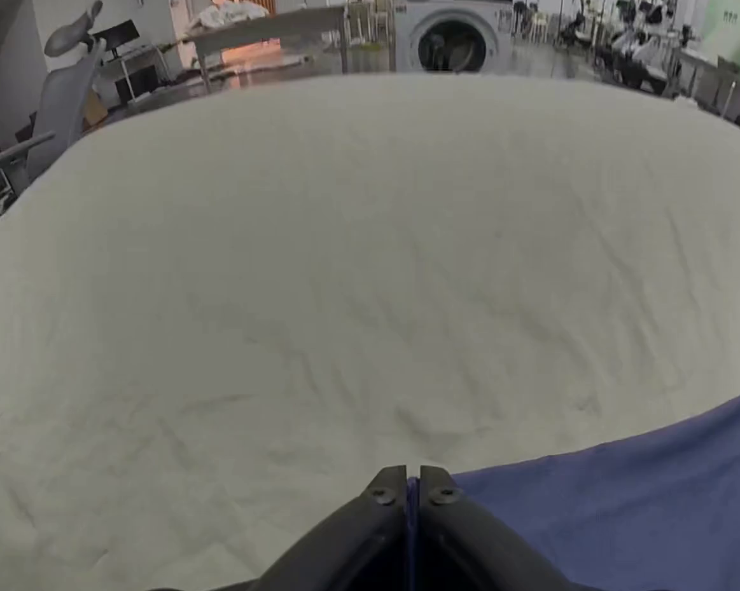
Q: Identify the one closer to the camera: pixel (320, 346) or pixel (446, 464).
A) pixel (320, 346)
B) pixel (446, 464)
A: B
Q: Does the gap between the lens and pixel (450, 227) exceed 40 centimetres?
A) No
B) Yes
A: A
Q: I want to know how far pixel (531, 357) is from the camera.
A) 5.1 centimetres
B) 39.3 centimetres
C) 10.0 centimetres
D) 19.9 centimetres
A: D
